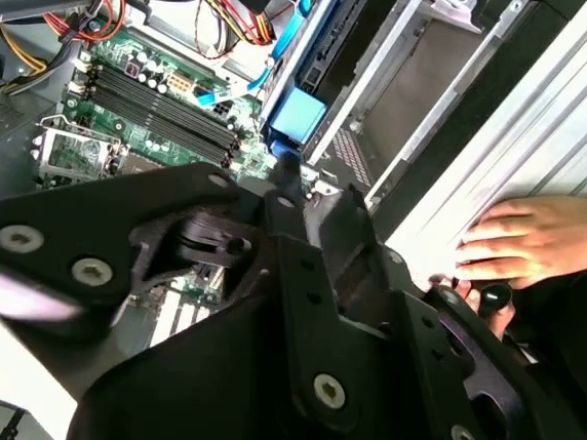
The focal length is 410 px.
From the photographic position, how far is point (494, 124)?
1.314 ft

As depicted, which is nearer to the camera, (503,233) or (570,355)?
(503,233)

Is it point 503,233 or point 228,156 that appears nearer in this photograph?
point 228,156

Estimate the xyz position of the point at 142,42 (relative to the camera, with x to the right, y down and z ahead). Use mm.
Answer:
(-127, -149, 337)

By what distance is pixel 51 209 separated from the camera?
0.075 m

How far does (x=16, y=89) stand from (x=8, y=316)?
0.358 m

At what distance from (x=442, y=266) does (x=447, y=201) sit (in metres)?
0.090

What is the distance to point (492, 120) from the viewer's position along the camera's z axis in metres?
0.399

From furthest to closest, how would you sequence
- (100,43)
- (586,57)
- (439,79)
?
(586,57) > (100,43) > (439,79)

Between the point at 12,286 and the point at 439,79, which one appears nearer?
the point at 12,286

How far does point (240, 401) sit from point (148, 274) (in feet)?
0.154

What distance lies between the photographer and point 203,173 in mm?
111

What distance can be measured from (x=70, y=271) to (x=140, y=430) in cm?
2.8

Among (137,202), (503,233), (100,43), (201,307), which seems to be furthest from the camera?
(201,307)

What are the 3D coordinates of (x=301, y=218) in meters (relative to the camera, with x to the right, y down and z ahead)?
(0.002, 0.000, 0.116)

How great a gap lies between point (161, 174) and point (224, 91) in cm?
22.8

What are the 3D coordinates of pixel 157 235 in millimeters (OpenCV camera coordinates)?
(-32, 4, 96)

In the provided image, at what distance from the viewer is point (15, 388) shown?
69 mm

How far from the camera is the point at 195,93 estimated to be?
0.348 metres

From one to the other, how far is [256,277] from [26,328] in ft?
0.155

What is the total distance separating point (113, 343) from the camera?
0.072 m

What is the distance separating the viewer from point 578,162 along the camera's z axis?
42.3 centimetres

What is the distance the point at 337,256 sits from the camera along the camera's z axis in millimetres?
139
